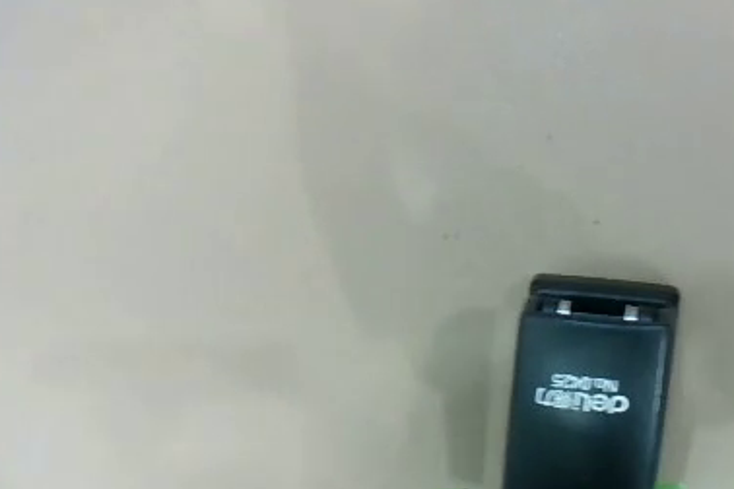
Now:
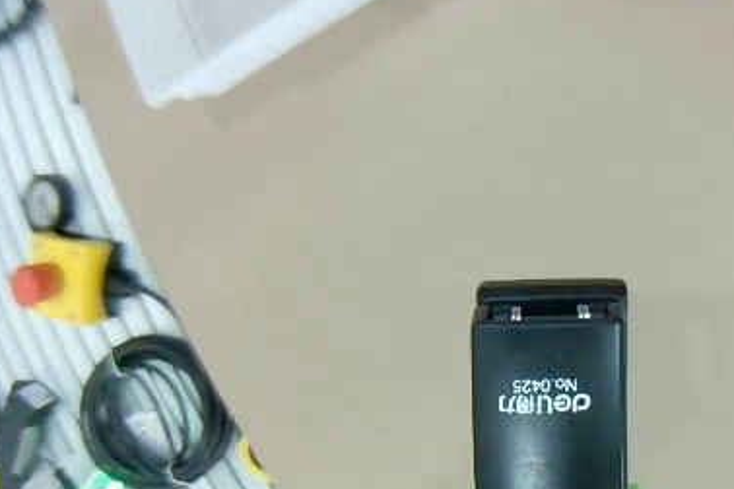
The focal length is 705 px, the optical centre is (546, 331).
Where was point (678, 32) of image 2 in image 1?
out of view
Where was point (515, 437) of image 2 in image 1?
moved
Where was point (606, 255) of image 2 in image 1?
[537, 83]
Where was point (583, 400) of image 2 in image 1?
moved
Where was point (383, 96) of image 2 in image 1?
out of view
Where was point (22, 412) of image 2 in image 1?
out of view
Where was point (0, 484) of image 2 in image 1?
out of view
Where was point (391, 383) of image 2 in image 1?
[44, 248]
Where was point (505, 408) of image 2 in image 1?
moved
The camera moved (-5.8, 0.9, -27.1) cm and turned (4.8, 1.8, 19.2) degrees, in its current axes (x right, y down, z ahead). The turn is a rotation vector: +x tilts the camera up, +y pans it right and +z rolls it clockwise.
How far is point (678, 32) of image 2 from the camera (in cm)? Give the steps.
In image 1: out of view, so can't triangulate
Depth by eye ≈ 38.8 cm
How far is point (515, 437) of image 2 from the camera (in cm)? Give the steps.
In image 1: it moved, so can't triangulate
Depth by eye ≈ 11.5 cm
